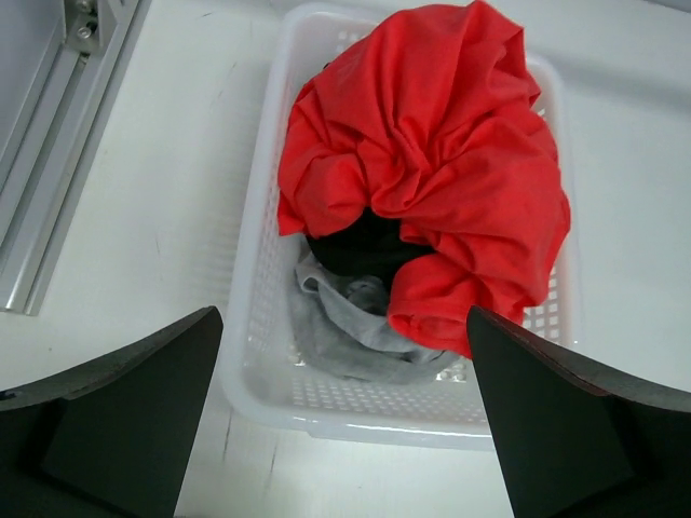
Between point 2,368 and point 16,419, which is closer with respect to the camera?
point 16,419

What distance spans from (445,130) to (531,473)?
0.267 m

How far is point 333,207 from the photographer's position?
319 millimetres

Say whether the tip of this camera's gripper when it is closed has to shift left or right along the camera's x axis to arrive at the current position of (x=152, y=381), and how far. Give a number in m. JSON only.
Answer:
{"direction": "left", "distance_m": 0.044}

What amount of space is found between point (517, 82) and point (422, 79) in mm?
76

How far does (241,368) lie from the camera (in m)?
0.275

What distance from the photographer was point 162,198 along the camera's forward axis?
40.1 cm

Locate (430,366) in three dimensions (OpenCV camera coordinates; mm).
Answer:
(72, 88, 371)

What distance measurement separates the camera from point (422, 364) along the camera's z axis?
36.8 cm

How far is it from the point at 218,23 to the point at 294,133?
0.221m

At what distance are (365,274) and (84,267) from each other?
0.817 feet

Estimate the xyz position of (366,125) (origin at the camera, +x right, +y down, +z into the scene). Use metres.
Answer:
(0.014, -0.107, 0.324)

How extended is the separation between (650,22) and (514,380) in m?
0.723

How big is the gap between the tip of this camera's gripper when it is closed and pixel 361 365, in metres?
0.234

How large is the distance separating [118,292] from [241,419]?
155 millimetres

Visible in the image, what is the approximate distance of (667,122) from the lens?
54.6 centimetres

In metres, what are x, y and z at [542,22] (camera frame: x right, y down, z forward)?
(0.258, -0.323, 0.556)

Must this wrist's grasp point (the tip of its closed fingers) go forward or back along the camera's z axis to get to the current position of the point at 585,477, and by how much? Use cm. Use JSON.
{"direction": "back", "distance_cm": 7.3}

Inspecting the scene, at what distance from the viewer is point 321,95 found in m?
0.348

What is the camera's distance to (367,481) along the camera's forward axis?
36.5cm

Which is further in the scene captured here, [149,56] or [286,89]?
[149,56]

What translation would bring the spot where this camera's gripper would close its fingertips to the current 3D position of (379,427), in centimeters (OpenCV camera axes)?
(2.2, 8.9, 12.7)

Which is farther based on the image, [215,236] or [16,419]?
[215,236]

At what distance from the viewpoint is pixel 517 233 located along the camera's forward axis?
28.1cm

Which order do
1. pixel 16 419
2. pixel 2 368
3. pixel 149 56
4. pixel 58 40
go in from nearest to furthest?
pixel 16 419 → pixel 2 368 → pixel 58 40 → pixel 149 56

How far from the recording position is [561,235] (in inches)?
12.66

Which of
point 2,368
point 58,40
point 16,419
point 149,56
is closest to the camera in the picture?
point 16,419
